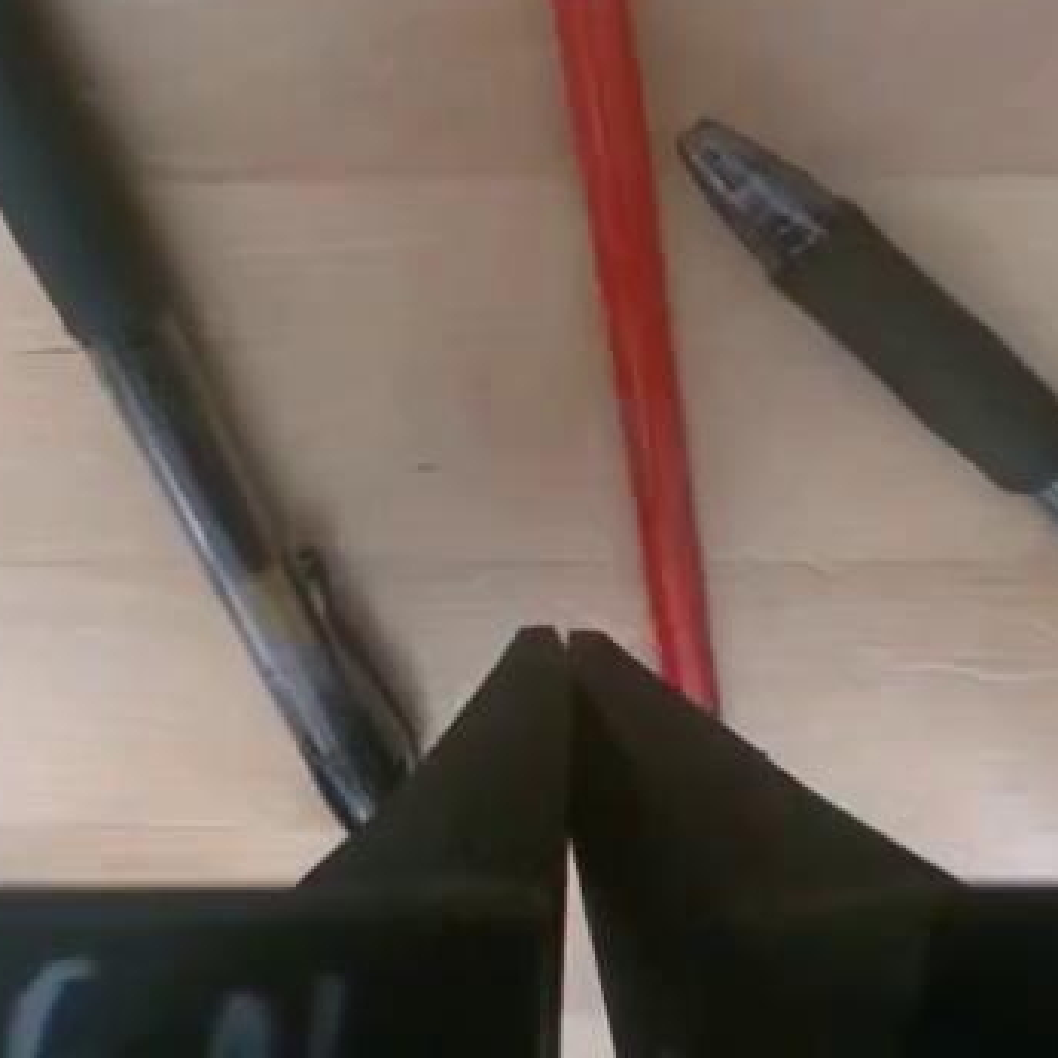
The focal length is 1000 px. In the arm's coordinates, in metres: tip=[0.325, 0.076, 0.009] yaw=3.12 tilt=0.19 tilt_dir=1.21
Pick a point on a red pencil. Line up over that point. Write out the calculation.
Red pencil: at (663, 495)
Where the gripper would land: (583, 576)
Gap right in the picture ≈ 0.009 m
Gap up in the picture ≈ 0.013 m
Picture right, in the arm's axes = (cos(yaw), sin(yaw)) = (cos(3.12), sin(3.12)) = (-1.000, 0.022)
Picture up, in the arm's axes = (-sin(yaw), cos(yaw)) = (-0.022, -1.000)
Move = gap right × picture right + gap up × picture up = 0.009 × (-1.000, 0.022) + 0.013 × (-0.022, -1.000) = (-0.009, -0.013) m
Goal = tip + move = (0.325, 0.076) + (-0.009, -0.013) = (0.316, 0.063) m
Distance to move = √((-0.009)² + (-0.013)²) = 0.016 m
Lined up before moving (within 0.02 m)? 0.016 < 0.02, so yes
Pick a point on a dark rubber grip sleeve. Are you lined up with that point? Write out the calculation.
Dark rubber grip sleeve: at (852, 282)
Where the gripper would land: (583, 576)
Gap right in the picture ≈ 0.024 m
Gap up in the picture ≈ 0.040 m
Picture right, in the arm's axes = (cos(yaw), sin(yaw)) = (cos(3.12), sin(3.12)) = (-1.000, 0.022)
Picture up, in the arm's axes = (-sin(yaw), cos(yaw)) = (-0.022, -1.000)
Move = gap right × picture right + gap up × picture up = 0.024 × (-1.000, 0.022) + 0.040 × (-0.022, -1.000) = (-0.025, -0.039) m
Goal = tip + move = (0.325, 0.076) + (-0.025, -0.039) = (0.300, 0.037) m
Distance to move = √((-0.025)² + (-0.039)²) = 0.046 m
Lined up (within 0.02 m)? 0.046 ≥ 0.02, so no
